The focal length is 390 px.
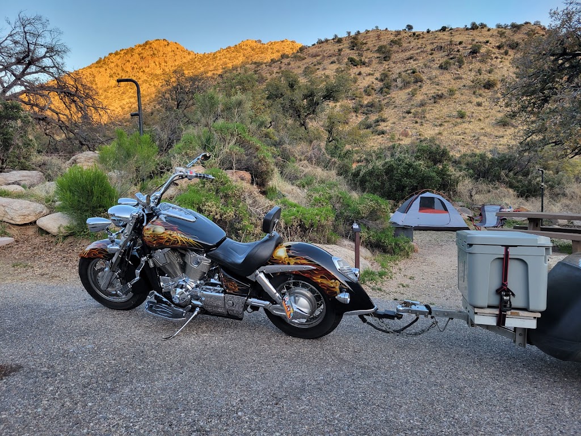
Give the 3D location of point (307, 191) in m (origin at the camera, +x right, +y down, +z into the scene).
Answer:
(0.44, -0.71, 10.26)

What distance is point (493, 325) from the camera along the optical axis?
2.69 metres

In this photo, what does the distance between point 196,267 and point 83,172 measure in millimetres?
4740

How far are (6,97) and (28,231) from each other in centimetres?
861

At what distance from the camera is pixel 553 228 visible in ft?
27.0

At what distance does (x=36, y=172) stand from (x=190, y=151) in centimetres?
460

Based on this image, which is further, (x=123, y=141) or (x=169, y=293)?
(x=123, y=141)

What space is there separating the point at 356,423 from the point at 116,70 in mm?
79195

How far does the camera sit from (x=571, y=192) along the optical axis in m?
15.5

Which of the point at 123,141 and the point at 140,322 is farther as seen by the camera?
the point at 123,141

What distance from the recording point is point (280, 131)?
1827 centimetres

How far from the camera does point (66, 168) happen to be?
35.6 feet

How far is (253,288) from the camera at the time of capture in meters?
3.26

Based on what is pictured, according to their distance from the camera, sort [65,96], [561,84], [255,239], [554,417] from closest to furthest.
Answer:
[554,417] < [255,239] < [561,84] < [65,96]

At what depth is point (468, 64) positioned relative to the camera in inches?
1479

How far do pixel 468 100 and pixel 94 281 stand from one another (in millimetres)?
34561

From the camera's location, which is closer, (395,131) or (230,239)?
(230,239)

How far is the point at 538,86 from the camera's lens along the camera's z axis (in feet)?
39.4

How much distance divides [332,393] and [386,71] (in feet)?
138

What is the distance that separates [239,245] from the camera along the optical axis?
132 inches

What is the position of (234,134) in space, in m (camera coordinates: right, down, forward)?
(-1.50, -2.23, 10.42)

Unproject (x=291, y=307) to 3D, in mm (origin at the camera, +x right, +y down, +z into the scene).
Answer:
(12, 732, 3160)

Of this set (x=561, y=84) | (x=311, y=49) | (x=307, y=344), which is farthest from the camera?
(x=311, y=49)
